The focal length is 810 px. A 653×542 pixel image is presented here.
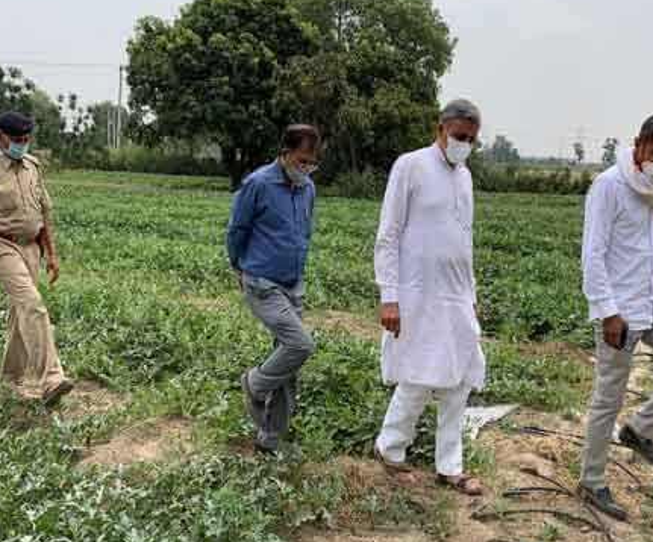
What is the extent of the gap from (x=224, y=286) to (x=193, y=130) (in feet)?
76.6

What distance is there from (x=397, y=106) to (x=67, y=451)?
1148 inches

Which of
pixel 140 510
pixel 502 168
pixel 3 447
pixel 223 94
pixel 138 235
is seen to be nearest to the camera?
pixel 140 510

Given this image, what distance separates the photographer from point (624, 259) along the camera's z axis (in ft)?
13.0

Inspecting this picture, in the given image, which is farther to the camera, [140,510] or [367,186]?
[367,186]

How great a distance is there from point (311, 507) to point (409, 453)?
96 centimetres

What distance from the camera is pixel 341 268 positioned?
11.1 meters

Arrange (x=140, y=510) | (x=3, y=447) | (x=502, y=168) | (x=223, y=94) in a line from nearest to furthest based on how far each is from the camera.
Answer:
(x=140, y=510), (x=3, y=447), (x=223, y=94), (x=502, y=168)

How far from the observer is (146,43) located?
1326 inches

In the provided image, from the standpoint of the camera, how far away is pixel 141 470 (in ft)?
14.3

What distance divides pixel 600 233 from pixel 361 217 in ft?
54.2

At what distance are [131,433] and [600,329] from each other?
2878 millimetres

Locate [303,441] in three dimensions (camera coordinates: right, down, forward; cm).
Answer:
(-13, 98, 464)

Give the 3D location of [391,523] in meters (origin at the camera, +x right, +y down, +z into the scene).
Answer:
(0.32, 1.25, 3.94)

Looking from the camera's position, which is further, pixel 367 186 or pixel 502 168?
pixel 502 168

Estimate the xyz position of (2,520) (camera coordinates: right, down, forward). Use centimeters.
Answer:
(-141, 109, 358)

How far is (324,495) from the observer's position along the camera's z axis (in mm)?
3950

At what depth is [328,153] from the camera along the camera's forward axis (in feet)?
111

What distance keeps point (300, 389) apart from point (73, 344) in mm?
2475

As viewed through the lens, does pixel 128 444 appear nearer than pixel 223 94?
Yes

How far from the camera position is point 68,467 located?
14.4ft

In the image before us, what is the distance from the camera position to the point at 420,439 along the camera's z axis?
4.82m

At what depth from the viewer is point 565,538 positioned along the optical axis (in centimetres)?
382
